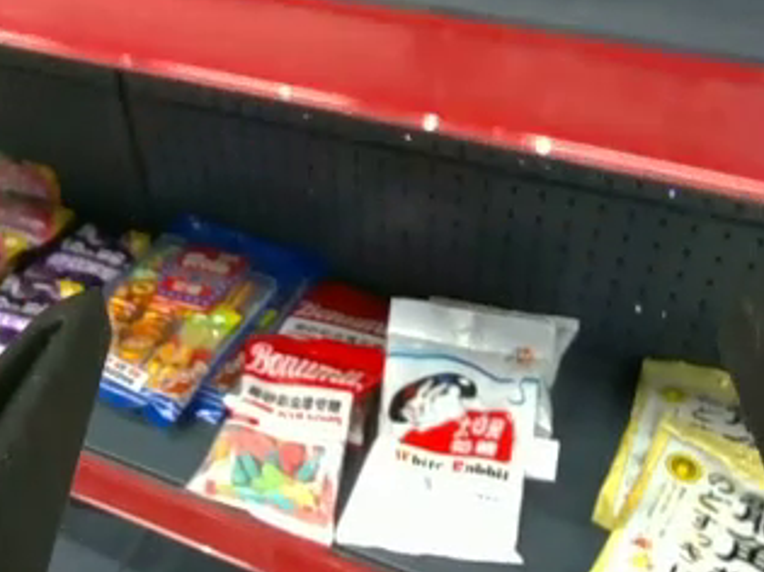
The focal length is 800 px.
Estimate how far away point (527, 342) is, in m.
0.685
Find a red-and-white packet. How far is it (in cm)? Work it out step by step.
Location: (272, 464)
Opposite edges: (258, 516), (317, 339)
Apparent span = √((317 − 258)² + (516 − 339)²) = 187 px
Physical span ≈ 16.3 cm
Depth = focal length × physical span ÷ apparent span = 800 × 16.3 ÷ 187 = 69.7 cm
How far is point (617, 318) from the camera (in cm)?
73.1
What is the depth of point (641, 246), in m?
0.671
